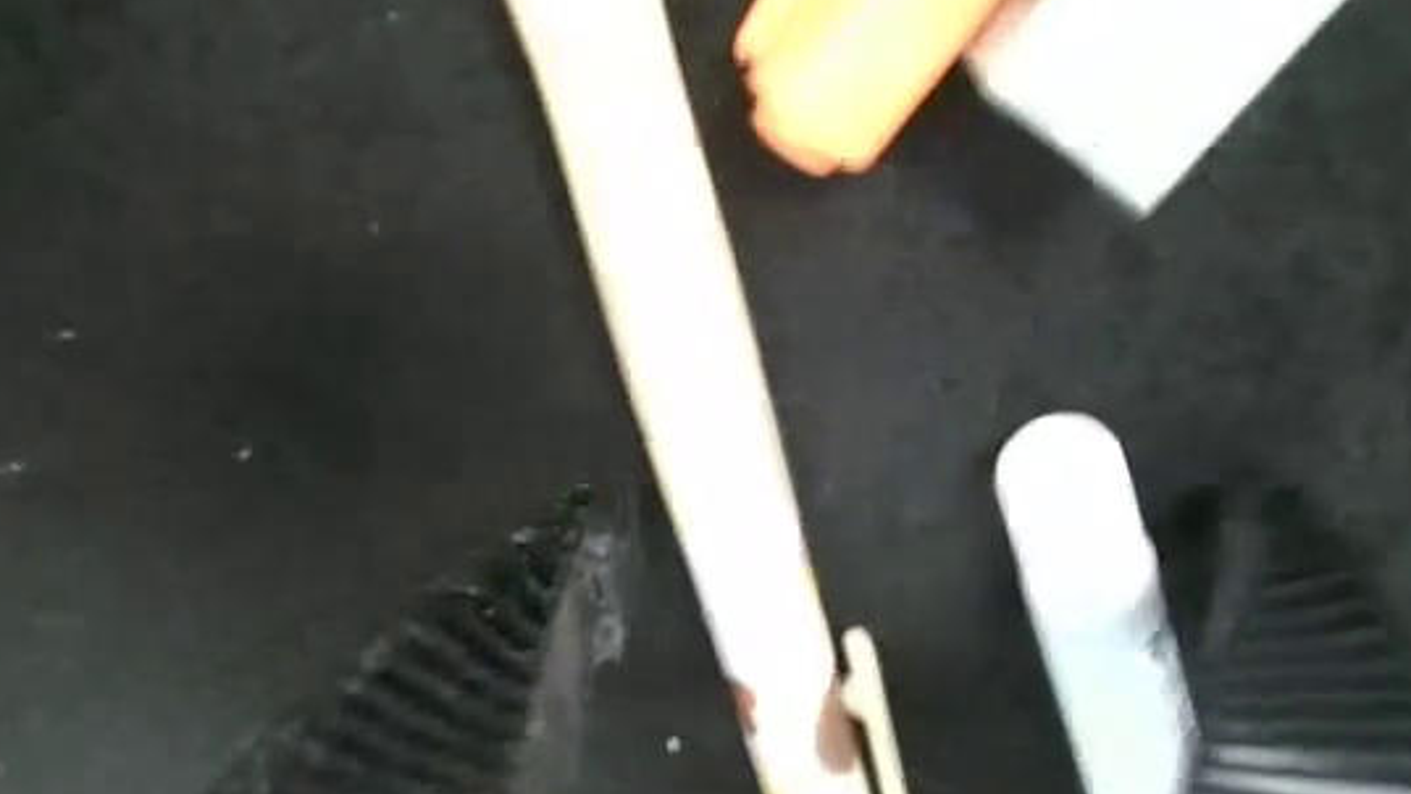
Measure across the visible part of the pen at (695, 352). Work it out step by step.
Physical size ≈ 1.3 cm
Edge pixels: (623, 375), (751, 335)
Size in pixels = √((751 - 623)² + (375 - 335)²) = 134 px
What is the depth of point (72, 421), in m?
0.118
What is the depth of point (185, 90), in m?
0.104
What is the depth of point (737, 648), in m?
0.120
